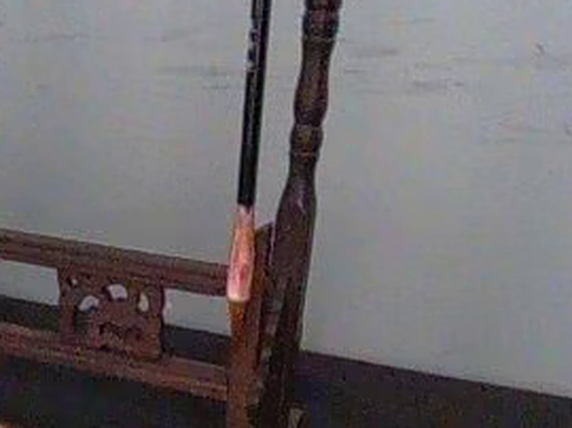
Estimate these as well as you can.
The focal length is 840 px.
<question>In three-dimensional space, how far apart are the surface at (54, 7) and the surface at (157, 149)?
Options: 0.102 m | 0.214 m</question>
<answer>0.102 m</answer>
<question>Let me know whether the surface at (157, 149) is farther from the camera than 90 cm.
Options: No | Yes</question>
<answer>No</answer>
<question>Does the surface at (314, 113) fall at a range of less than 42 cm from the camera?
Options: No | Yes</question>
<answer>Yes</answer>
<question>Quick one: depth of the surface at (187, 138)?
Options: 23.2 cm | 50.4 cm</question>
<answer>50.4 cm</answer>
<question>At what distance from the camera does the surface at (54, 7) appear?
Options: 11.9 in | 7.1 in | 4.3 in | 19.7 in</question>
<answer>19.7 in</answer>
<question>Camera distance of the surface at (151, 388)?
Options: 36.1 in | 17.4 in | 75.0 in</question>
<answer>17.4 in</answer>
